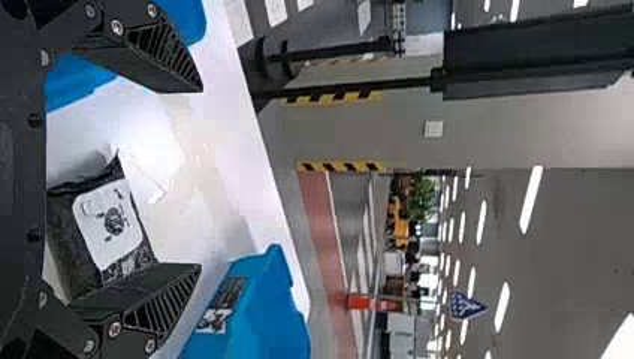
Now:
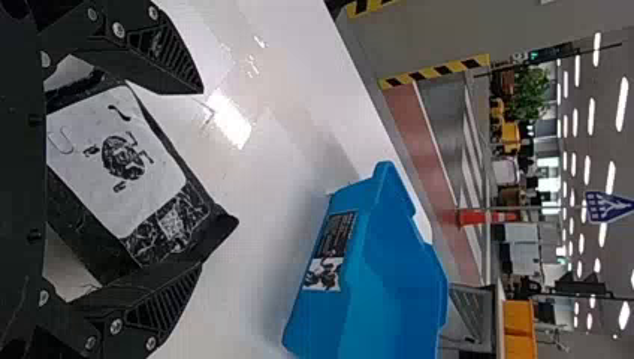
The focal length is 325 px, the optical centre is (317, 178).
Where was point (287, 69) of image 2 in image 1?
[220, 166]
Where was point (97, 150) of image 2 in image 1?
[103, 215]
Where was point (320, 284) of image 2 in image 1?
[210, 328]
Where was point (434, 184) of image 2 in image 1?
[330, 266]
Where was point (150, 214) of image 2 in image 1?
[118, 257]
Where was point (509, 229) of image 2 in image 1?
[391, 319]
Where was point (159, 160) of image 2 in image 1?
[131, 225]
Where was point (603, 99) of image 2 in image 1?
[470, 215]
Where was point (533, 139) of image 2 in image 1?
[419, 238]
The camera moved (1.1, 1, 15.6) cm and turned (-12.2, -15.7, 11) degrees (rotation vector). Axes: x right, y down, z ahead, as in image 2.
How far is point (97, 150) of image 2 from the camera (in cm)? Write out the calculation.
In image 1: (103, 215)
Lens distortion: small
Corrected for the turn = (103, 215) rotated by (12.2, 15.7, -11) degrees = (218, 172)
Disparity in x = 218 − 97 = 121 px
Pixels from centre = 218 − 317 = -99 px
Depth = (focal length × move right − pixels from centre × move ahead) ÷ disparity = (325 × 1.1 − (-99) × 15.6) ÷ 121 = (357.5 − (-1544.4)) ÷ 121 = 1901.9 ÷ 121 = 15.7 cm
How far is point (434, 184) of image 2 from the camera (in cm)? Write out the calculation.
In image 1: (330, 266)
Lens distortion: small
Corrected for the turn = (330, 266) rotated by (12.2, 15.7, -11) degrees = (431, 185)
Disparity in x = 431 − 434 = -3 px, too small to triangulate
Depth ≈ 382.8 cm
